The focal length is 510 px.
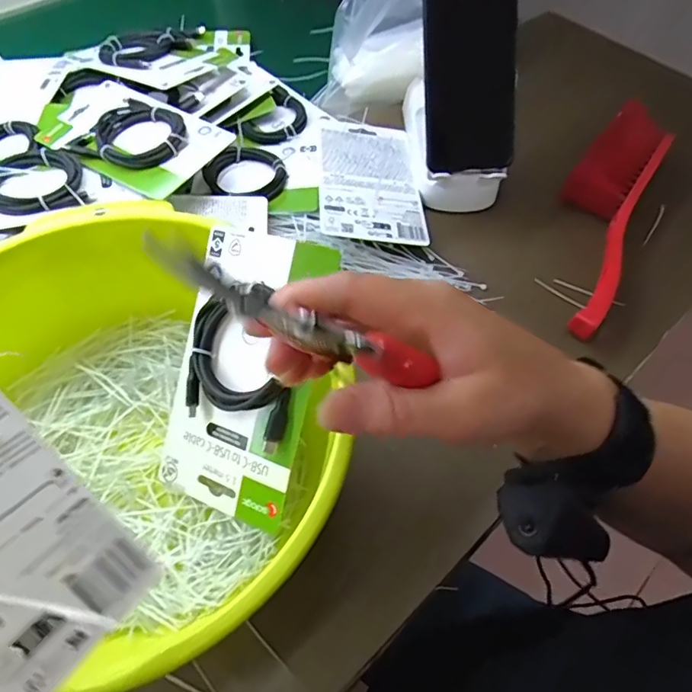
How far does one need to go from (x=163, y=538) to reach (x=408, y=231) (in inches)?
12.58

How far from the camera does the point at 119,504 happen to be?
34.3 centimetres

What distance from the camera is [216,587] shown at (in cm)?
31.0

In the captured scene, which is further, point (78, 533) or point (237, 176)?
point (237, 176)

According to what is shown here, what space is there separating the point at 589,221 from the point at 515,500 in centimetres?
38.0

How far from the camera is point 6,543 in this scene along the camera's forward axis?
0.18 m

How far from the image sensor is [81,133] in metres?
0.48

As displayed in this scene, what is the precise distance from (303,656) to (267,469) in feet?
0.37

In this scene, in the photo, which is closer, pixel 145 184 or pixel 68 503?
pixel 68 503

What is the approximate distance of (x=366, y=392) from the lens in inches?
7.51

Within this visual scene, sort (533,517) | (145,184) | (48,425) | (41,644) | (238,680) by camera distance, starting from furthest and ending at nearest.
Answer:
1. (145,184)
2. (48,425)
3. (238,680)
4. (533,517)
5. (41,644)

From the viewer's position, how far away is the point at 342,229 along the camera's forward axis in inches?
17.84

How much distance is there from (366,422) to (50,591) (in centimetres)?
13.0

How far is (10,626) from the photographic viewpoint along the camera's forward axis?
0.17m

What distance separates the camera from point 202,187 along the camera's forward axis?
0.50 metres

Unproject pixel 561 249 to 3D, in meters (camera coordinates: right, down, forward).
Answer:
(0.213, -0.096, 0.510)

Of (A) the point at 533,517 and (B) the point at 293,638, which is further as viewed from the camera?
(B) the point at 293,638

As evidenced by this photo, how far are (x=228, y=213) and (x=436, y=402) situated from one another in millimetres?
344

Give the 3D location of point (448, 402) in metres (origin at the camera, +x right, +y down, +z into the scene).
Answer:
(0.038, 0.021, 0.191)

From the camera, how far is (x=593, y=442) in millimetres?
235

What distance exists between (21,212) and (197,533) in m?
0.30

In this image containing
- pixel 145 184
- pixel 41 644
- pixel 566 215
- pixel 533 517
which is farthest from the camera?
pixel 566 215

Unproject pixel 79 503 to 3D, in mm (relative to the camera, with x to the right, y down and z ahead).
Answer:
(-106, 63, 205)
